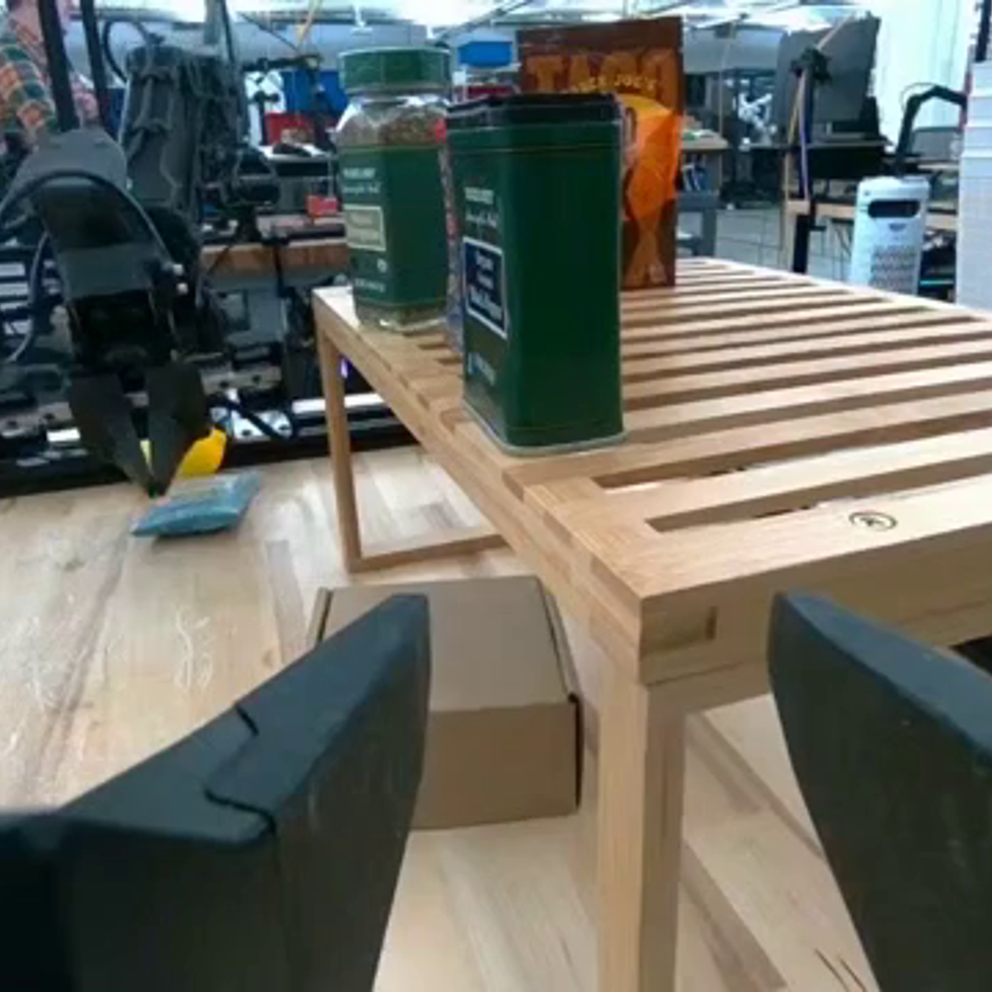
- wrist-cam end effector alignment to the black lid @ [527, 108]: Left 10 mm / up 67 mm.
